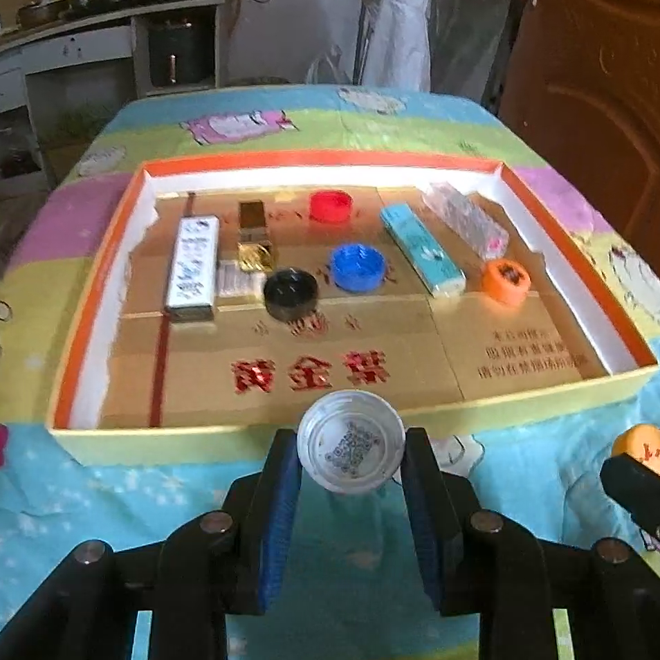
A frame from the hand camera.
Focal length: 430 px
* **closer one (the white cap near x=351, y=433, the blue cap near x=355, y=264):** The white cap
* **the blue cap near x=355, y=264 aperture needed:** 3 centimeters
